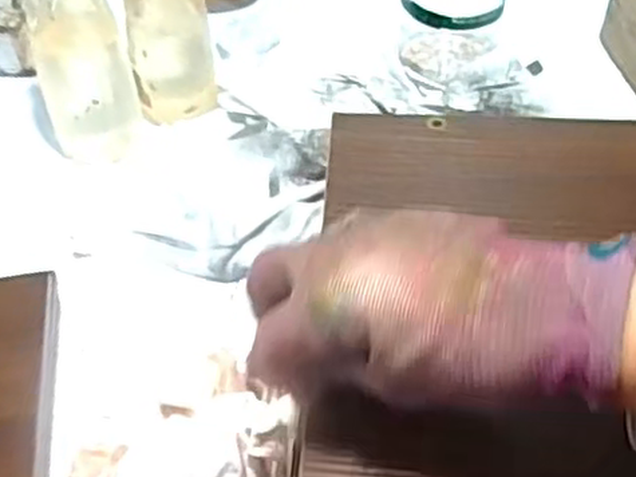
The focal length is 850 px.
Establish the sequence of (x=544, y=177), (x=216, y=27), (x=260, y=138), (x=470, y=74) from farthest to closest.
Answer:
(x=216, y=27) → (x=470, y=74) → (x=260, y=138) → (x=544, y=177)

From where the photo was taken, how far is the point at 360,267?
0.963ft

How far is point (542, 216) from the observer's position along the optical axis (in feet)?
1.54

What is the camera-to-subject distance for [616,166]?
0.46 metres

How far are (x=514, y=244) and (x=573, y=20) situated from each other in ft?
2.51

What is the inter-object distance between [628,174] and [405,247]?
0.22 metres

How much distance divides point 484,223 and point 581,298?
0.05m

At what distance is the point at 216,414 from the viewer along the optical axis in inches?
20.28

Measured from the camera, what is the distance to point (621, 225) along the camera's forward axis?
1.511 ft

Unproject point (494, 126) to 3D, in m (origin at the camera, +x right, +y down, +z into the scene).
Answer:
(0.103, -0.065, 0.483)

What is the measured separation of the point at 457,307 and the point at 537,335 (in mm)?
28

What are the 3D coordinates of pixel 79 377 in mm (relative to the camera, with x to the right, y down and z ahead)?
(-170, 99, 631)

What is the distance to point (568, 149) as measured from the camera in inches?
18.61

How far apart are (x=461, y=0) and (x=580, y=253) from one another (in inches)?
22.30

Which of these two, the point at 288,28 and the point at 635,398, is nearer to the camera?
the point at 635,398

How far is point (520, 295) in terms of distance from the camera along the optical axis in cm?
27.8

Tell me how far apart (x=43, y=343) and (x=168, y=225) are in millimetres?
141

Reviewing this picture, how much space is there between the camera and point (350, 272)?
29.3 cm

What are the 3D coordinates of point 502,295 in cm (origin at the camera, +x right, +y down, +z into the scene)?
(6.2, 1.9, 28.0)

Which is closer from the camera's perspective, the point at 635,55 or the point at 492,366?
the point at 492,366

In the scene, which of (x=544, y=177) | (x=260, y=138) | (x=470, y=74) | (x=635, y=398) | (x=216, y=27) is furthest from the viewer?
(x=216, y=27)

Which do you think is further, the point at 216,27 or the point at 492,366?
the point at 216,27

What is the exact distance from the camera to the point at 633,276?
0.878 ft
